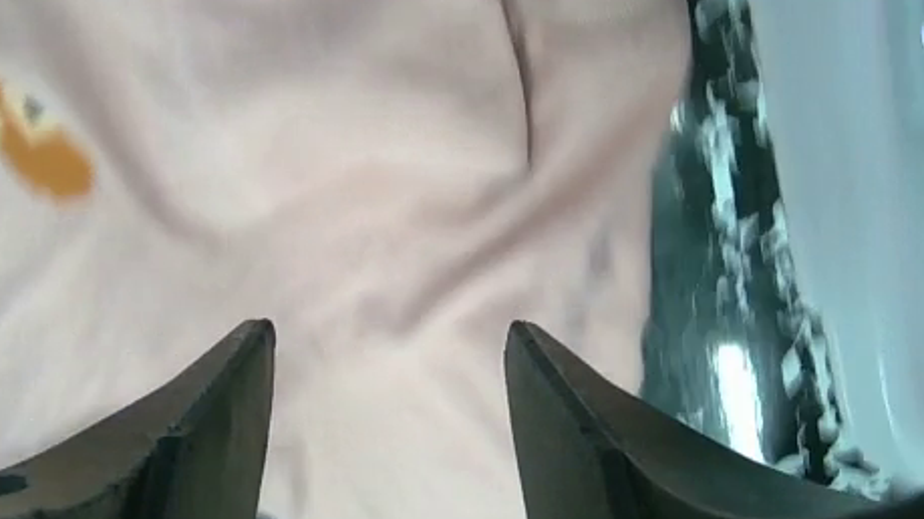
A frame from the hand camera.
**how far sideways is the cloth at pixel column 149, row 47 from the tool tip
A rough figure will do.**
81 millimetres left.

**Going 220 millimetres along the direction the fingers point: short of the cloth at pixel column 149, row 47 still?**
No.

